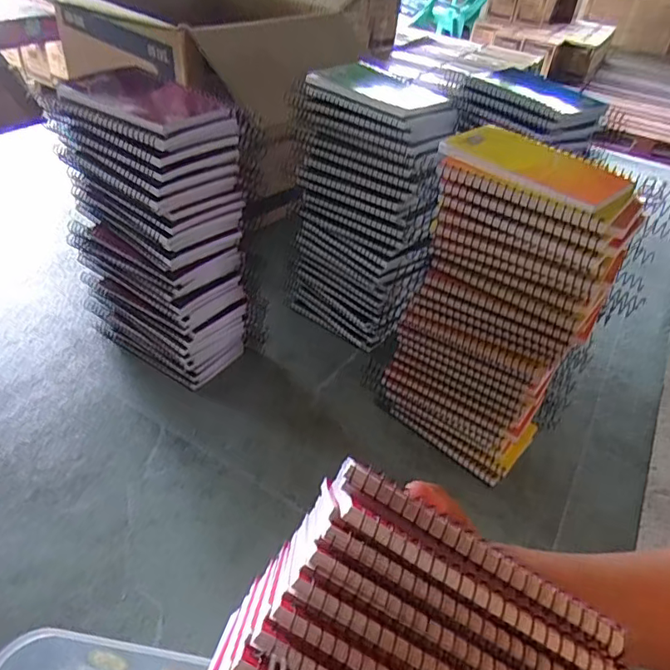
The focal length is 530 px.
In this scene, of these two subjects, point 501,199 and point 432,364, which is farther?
point 432,364

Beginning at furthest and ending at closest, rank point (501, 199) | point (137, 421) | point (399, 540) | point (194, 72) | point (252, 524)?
point (194, 72) > point (137, 421) > point (252, 524) > point (501, 199) > point (399, 540)

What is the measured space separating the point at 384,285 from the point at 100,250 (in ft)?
0.966

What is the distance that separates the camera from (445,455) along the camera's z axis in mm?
541

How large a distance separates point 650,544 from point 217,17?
1.712 m

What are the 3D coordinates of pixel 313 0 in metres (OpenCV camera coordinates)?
(-0.034, -0.544, 0.857)

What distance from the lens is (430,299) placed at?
1.504 ft

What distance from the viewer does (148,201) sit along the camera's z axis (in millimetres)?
427

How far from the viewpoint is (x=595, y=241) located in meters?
0.354

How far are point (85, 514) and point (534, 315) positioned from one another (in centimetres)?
41.8

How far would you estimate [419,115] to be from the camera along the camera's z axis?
1.623ft

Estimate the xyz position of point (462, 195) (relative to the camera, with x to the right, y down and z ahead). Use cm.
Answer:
(9.7, -10.6, 40.1)

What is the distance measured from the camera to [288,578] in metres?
0.225

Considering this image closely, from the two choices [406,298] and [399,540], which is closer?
[399,540]

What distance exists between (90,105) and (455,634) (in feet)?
1.496

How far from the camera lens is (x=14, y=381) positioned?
1.890 feet

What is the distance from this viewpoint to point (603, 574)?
327 millimetres

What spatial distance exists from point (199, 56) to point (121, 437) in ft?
1.465

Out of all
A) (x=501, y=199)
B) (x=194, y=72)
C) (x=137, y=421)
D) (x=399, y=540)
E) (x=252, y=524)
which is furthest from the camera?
(x=194, y=72)

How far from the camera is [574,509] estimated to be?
51.6cm

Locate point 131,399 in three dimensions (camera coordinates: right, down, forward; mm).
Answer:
(-218, 69, 567)

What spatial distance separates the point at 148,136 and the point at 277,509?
0.333 m

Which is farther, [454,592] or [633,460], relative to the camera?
[633,460]
